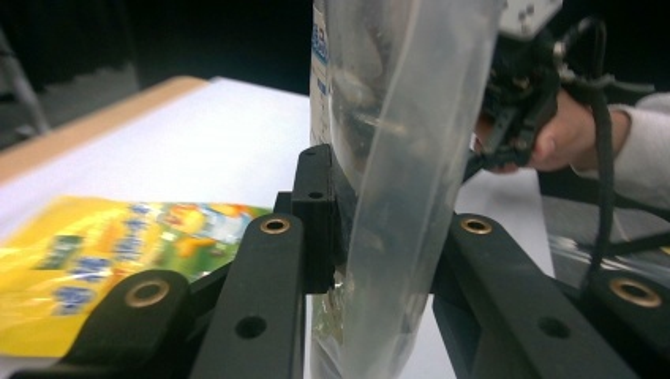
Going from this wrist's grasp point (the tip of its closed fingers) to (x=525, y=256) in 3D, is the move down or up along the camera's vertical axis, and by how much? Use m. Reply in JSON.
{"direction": "down", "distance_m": 0.018}

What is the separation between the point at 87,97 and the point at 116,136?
74.81 inches

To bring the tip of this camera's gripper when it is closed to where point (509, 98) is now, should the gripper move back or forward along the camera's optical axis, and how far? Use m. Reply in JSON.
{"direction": "forward", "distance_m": 0.158}

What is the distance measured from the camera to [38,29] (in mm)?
1725

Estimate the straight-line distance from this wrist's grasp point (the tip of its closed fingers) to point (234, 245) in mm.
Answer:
178

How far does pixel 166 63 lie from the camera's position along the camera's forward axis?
1.21 metres

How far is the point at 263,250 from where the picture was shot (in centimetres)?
7.0

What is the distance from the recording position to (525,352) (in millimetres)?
48

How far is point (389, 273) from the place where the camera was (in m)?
0.07

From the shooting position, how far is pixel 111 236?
0.26m

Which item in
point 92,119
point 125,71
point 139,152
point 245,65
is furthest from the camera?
point 125,71

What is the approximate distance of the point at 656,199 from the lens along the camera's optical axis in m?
0.32

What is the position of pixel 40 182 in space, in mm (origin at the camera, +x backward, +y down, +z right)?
(-336, -7, -291)

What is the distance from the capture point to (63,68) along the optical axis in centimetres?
189.0

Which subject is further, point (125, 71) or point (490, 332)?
point (125, 71)

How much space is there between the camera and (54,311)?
217 mm

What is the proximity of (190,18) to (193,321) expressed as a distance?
121.0 centimetres

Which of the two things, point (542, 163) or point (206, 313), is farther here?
point (542, 163)

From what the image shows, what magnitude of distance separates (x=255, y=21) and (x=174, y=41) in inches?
14.93

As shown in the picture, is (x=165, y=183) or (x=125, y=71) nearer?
(x=165, y=183)

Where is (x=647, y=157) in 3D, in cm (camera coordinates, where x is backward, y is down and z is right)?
(-30.1, -2.9, 27.6)

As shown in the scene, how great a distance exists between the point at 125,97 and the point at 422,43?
2.26 meters

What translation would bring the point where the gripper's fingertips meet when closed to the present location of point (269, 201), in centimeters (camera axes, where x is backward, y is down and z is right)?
(-23.3, 1.6, -7.0)

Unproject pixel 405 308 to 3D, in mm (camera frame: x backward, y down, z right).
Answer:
(-78, 27, 16)

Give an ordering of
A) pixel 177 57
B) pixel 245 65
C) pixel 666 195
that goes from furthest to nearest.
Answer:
1. pixel 177 57
2. pixel 245 65
3. pixel 666 195

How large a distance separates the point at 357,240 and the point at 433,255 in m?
0.02

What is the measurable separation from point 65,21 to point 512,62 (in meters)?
2.38
